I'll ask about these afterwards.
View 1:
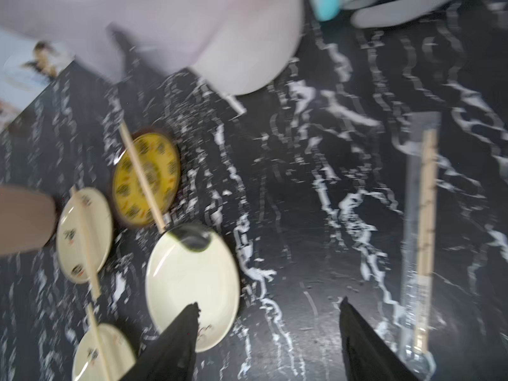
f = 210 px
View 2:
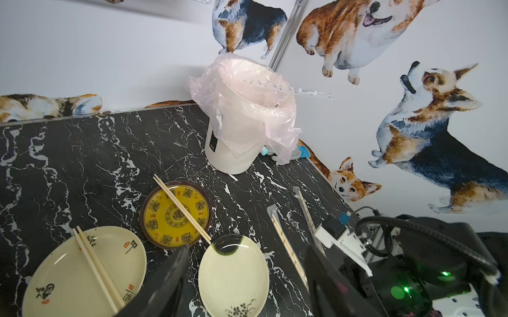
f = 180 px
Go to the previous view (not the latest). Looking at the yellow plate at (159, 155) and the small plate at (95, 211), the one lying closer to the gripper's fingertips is the yellow plate.
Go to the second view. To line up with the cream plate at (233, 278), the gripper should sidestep left.
